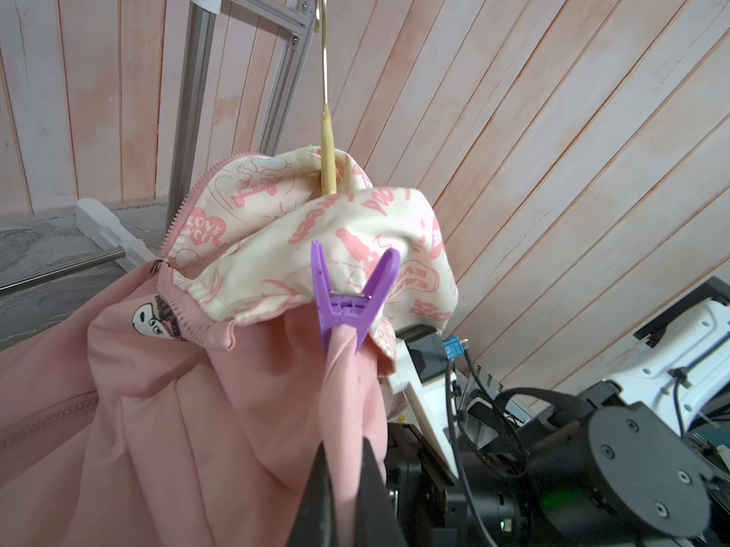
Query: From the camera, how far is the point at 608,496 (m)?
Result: roughly 0.159 meters
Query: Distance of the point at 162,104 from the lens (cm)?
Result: roughly 54.4 centimeters
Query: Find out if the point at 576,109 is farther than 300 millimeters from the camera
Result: yes
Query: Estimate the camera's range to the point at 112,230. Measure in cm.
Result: roughly 43.8 centimeters
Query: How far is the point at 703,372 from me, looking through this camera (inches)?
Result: roughly 11.5 inches
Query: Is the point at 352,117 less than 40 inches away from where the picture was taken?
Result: yes
